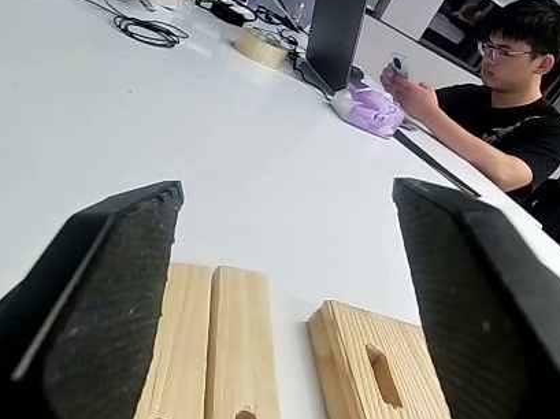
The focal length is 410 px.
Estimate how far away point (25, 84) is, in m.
0.358
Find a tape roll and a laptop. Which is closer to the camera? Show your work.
Tape roll: pixel (253, 44), depth ≈ 86.7 cm
Laptop: pixel (338, 7), depth ≈ 98.3 cm
Comparison: 86.7 < 98.3
Answer: tape roll
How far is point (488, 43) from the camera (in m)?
1.166
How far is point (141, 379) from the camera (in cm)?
8.0
